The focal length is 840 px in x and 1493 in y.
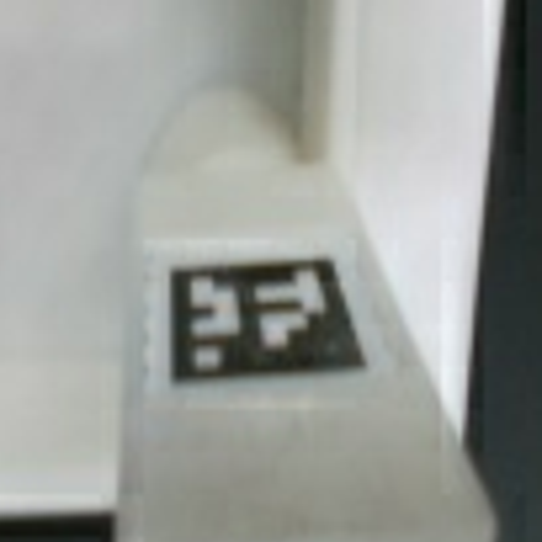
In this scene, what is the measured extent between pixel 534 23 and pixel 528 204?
1.9cm

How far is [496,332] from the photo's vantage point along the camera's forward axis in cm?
16.6

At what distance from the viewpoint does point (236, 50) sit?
0.148m

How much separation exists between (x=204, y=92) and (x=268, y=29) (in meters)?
0.013

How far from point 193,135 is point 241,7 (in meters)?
0.016

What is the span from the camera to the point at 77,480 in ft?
0.432

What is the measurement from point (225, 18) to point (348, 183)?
3.3 centimetres

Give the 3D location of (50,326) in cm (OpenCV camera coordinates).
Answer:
(-4.1, 0.6, 15.3)

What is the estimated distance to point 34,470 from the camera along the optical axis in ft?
0.429

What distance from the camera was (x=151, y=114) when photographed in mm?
148

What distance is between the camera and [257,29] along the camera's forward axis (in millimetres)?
148

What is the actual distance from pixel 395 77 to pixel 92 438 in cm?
5.9

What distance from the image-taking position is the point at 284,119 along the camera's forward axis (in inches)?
5.91

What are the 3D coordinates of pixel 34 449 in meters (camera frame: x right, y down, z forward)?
(-0.038, 0.016, 0.134)

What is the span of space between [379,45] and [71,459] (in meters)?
0.060

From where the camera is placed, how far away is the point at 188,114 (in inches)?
5.79

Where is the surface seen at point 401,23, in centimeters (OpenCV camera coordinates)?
(1.9, -2.0, 12.3)

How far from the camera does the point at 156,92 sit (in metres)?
0.148
